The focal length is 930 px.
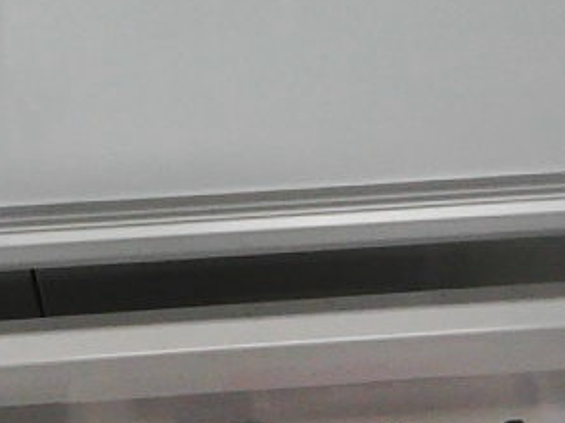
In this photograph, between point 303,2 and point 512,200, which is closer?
point 303,2

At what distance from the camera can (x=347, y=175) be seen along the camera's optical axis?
0.833ft

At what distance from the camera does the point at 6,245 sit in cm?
25.1

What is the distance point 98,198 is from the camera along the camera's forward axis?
0.250 metres

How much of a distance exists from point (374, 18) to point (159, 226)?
7.9 cm

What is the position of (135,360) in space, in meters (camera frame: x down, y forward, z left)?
(0.046, 0.282, 0.045)

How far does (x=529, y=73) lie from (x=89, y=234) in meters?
0.122

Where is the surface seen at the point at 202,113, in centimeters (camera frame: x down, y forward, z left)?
(-2.5, 23.9, 2.1)

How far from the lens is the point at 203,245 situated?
0.841 feet

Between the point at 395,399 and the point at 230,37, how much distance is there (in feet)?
0.484

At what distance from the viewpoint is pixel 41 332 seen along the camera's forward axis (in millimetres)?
285

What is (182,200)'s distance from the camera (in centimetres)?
25.2

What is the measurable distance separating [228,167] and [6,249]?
65mm

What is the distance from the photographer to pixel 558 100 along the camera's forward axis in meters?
0.245

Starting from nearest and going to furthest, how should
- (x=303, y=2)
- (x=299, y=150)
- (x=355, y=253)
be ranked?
1. (x=303, y=2)
2. (x=299, y=150)
3. (x=355, y=253)

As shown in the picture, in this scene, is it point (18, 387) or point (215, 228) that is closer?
point (215, 228)

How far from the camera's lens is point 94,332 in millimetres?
286

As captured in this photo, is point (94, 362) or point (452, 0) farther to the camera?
point (94, 362)

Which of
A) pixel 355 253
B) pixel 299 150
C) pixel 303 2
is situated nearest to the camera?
pixel 303 2

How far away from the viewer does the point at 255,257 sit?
0.277 meters

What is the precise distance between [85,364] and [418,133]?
122mm

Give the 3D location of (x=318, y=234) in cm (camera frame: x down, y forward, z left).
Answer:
(0.6, 25.8, -1.0)

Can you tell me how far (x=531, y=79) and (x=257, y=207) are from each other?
0.254 ft
